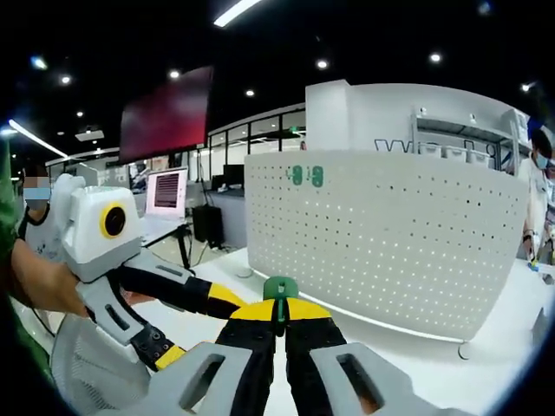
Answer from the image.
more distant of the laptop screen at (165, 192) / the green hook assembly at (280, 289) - The laptop screen.
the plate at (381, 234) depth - 0.31 m.
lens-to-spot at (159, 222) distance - 0.72 m.
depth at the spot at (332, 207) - 0.37 m.
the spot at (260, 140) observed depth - 4.32 m.
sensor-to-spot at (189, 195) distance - 4.37 m.
